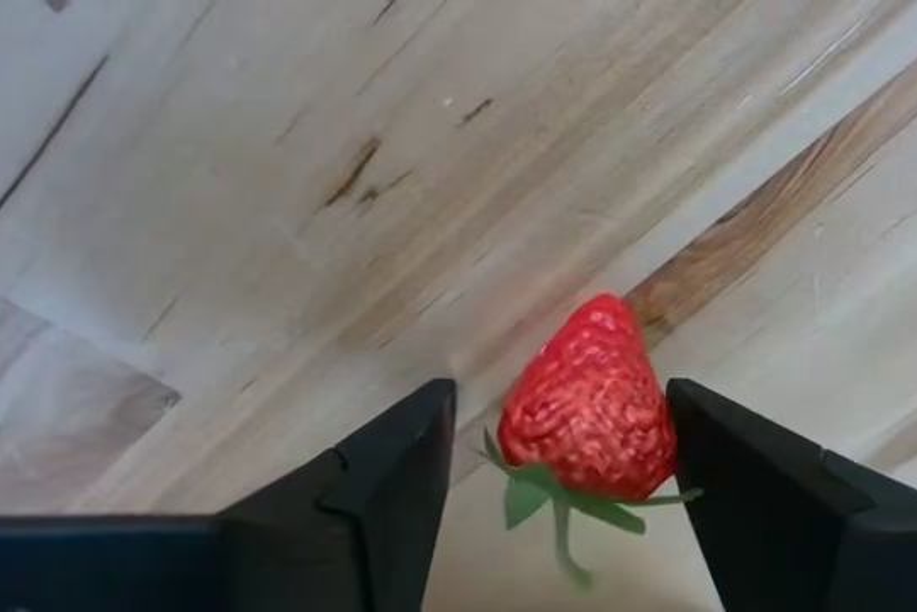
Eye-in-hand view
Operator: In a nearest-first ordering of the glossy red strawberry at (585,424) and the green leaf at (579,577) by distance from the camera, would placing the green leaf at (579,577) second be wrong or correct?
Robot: Correct
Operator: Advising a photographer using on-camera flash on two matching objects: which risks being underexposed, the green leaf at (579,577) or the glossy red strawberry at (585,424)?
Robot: The green leaf
